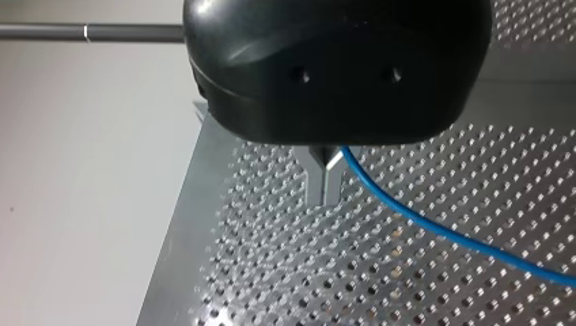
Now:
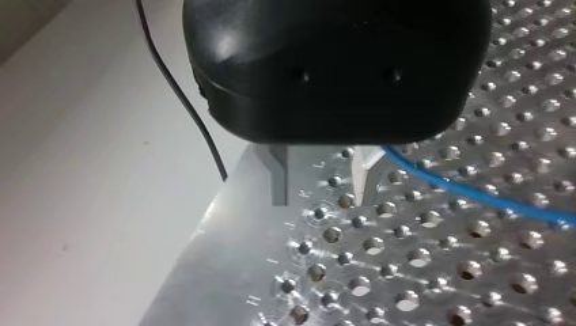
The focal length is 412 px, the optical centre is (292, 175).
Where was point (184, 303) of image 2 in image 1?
out of view
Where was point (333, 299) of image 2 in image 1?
out of view
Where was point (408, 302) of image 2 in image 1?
out of view
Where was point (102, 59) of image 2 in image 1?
out of view
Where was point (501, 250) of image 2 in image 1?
out of view
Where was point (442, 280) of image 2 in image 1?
out of view
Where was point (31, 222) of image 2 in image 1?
out of view
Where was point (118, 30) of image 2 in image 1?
out of view
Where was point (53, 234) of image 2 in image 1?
out of view
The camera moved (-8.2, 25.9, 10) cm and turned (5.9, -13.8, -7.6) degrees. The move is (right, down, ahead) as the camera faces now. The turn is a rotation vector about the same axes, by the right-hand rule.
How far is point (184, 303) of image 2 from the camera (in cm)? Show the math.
In image 1: out of view, so can't triangulate
Estimated depth: about 19.4 cm
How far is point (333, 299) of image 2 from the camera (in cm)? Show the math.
In image 1: out of view, so can't triangulate
Estimated depth: about 17.8 cm
